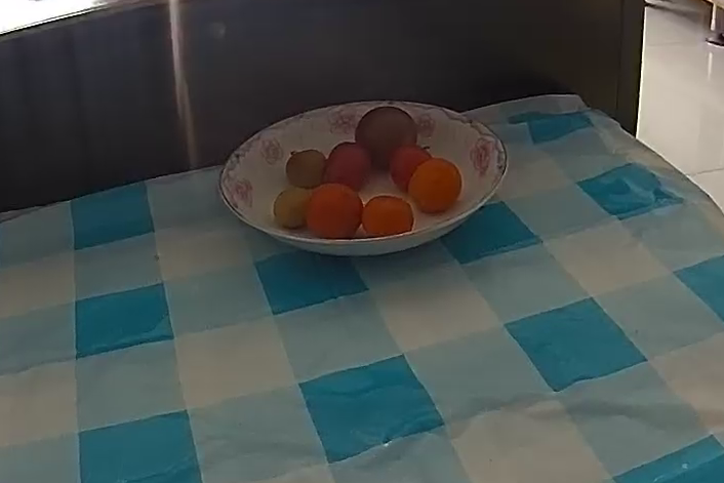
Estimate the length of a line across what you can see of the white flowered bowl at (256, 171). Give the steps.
Actual size ~ 17.3 cm
Edges: (220, 185), (505, 172)
Size in pixels = sqrt((505 - 220)**2 + (185 - 172)**2) = 285 px
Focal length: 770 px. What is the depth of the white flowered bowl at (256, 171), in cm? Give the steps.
Depth = focal length * actual size / size in pixels = 770 * 17.3 / 285 = 46.7 cm
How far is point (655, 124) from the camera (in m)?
1.16
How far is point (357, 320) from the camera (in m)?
0.40
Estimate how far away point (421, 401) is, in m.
0.34
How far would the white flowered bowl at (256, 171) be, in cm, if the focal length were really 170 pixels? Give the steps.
Depth = focal length * actual size / size in pixels = 170 * 17.3 / 285 = 10.3 cm
